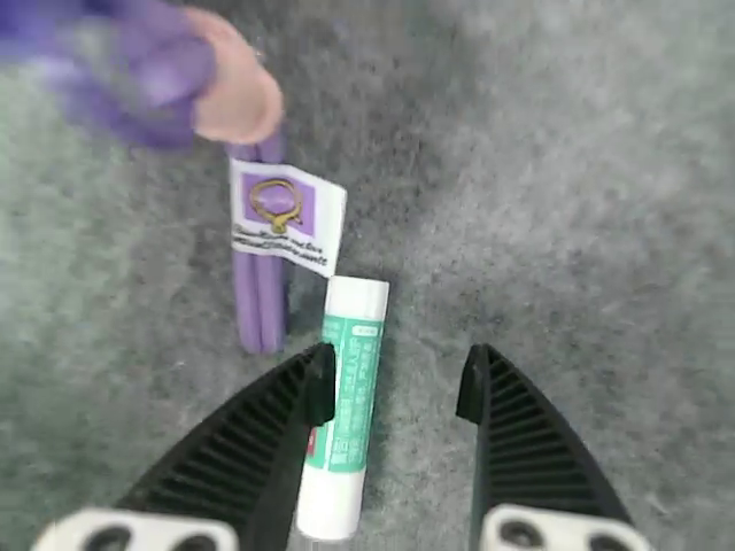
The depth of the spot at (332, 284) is 167 millimeters.
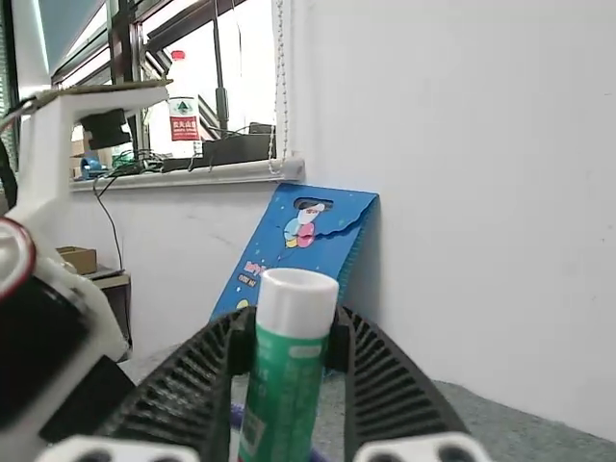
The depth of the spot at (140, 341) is 1275 millimeters.
